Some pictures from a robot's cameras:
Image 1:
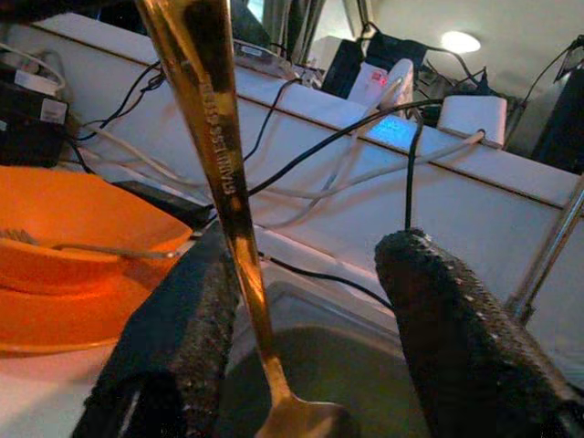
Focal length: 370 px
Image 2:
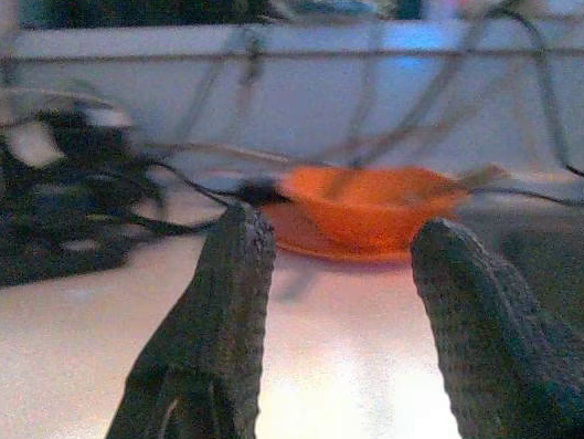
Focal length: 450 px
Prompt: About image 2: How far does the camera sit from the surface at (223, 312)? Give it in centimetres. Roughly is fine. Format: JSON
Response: {"estimate_cm": 7}

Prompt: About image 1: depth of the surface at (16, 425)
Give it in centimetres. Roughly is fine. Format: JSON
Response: {"estimate_cm": 18}

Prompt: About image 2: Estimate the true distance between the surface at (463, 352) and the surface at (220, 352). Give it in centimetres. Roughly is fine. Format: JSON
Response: {"estimate_cm": 4}

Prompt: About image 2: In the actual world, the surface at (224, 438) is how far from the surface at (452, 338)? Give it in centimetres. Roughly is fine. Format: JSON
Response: {"estimate_cm": 4}

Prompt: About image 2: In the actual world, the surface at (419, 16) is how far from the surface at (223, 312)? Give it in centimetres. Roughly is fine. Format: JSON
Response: {"estimate_cm": 65}

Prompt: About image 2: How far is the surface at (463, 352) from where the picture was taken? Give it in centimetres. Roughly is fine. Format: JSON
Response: {"estimate_cm": 7}

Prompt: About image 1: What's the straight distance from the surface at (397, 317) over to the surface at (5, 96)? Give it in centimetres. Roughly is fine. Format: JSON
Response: {"estimate_cm": 61}

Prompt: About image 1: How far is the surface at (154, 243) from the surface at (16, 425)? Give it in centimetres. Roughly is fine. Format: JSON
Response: {"estimate_cm": 17}

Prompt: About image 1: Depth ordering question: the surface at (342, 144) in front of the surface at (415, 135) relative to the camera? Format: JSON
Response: {"estimate": false}

